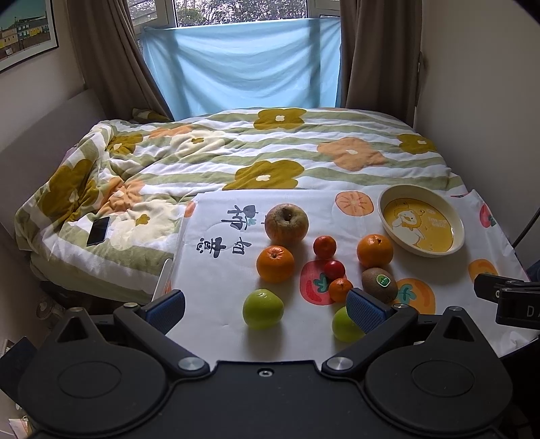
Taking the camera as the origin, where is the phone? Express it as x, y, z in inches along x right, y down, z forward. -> -23.4, 0.4, 29.2
